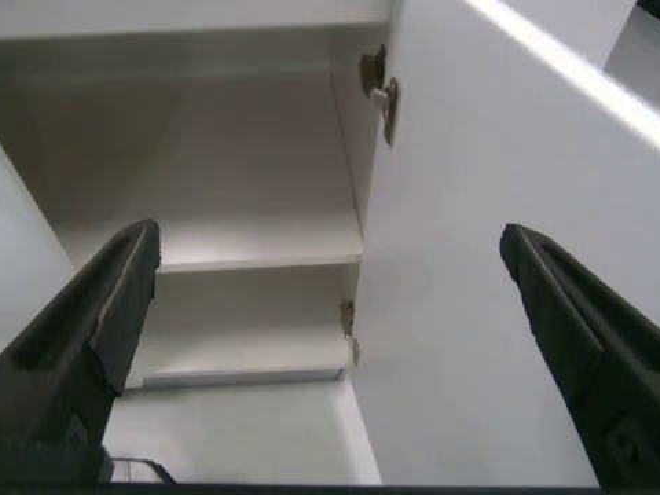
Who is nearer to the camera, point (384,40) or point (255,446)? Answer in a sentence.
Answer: Point (384,40) is nearer the lens.
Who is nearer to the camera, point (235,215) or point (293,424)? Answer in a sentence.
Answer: Point (235,215) is nearer the lens.
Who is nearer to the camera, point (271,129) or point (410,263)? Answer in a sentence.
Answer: Point (410,263) is nearer the lens.
